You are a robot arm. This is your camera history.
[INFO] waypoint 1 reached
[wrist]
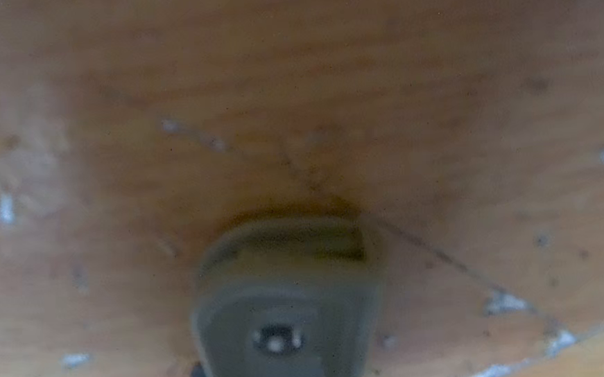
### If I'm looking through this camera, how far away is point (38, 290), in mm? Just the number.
53

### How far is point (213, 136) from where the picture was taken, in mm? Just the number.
45

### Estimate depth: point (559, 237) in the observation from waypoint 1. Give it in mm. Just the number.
58

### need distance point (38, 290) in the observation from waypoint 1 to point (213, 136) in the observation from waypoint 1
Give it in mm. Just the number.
29

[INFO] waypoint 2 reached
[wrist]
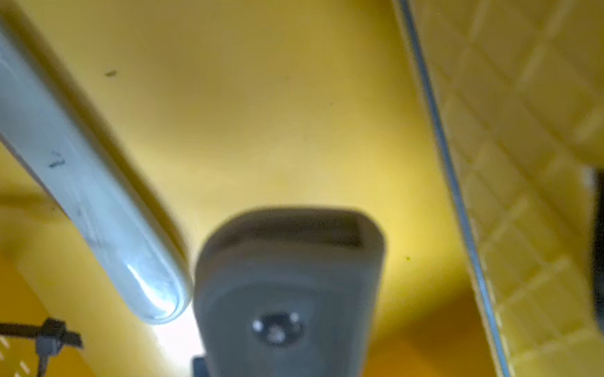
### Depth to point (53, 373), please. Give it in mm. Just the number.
137

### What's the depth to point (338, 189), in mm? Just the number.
174

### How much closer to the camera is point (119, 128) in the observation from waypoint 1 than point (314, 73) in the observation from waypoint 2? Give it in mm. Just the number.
118

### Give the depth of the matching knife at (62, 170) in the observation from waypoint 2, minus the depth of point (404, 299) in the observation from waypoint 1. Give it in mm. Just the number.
73

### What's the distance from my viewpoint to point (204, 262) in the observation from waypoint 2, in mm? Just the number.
59

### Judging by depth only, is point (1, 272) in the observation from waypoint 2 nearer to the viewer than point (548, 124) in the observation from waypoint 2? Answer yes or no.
no

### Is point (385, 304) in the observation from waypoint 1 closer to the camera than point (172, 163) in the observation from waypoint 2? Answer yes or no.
yes

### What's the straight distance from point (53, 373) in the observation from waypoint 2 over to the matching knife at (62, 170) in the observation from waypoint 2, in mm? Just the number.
61

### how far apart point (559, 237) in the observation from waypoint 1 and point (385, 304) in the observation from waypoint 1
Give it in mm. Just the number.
22

